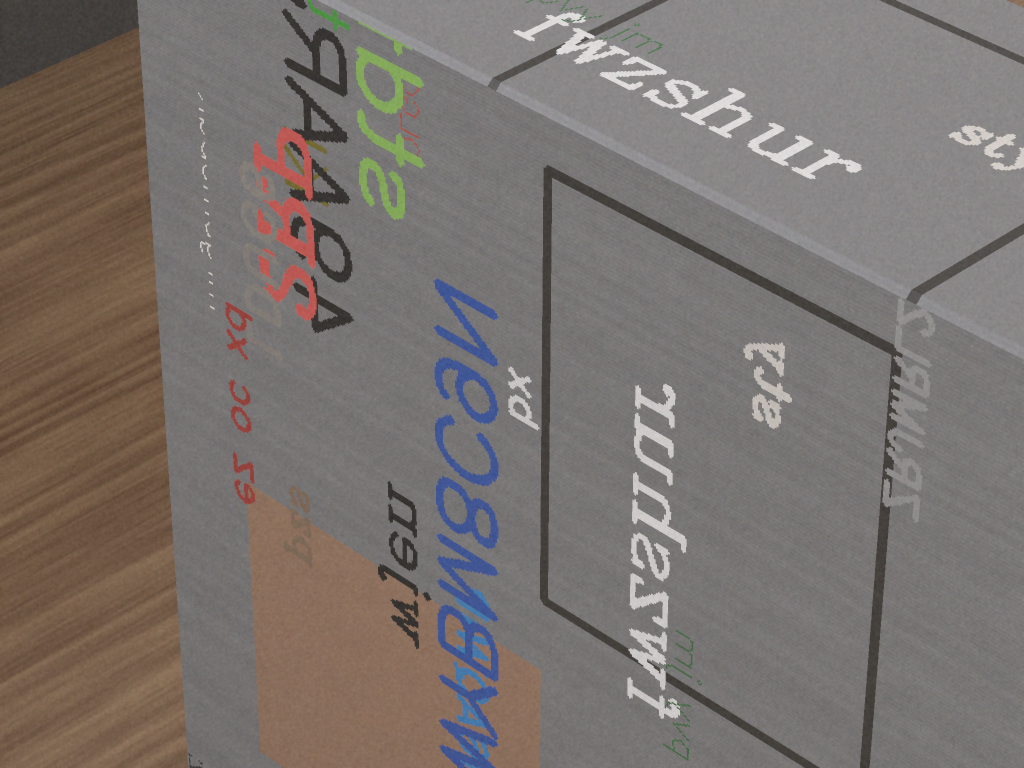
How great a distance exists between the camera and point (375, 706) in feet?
1.466

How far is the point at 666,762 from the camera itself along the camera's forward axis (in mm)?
405

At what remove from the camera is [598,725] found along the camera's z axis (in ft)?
1.352

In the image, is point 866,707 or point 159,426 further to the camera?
point 159,426

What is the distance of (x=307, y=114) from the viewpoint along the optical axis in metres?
0.404

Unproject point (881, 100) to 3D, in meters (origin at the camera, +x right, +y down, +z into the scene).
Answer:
(0.040, -0.030, 0.374)

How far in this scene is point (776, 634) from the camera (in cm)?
38.0

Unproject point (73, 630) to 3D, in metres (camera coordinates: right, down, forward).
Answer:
(-0.098, 0.055, 0.776)

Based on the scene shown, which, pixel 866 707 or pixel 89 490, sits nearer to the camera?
pixel 866 707

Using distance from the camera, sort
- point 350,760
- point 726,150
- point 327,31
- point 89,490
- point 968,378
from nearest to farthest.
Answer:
point 968,378 → point 726,150 → point 327,31 → point 350,760 → point 89,490

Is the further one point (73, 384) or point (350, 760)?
point (73, 384)

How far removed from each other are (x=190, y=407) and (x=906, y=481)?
0.126 m

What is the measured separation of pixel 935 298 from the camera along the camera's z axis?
342 millimetres

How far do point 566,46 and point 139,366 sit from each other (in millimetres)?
490

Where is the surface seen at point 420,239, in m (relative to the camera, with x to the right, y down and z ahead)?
(-0.010, -0.017, 0.398)

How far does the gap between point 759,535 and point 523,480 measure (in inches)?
1.49

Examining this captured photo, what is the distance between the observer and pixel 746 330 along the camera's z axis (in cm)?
36.3

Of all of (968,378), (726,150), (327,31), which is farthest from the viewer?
(327,31)

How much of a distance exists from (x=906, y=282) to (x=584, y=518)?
66 mm

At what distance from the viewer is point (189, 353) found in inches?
17.51

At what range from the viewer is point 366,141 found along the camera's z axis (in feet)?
1.306

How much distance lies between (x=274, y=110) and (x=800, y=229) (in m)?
0.082
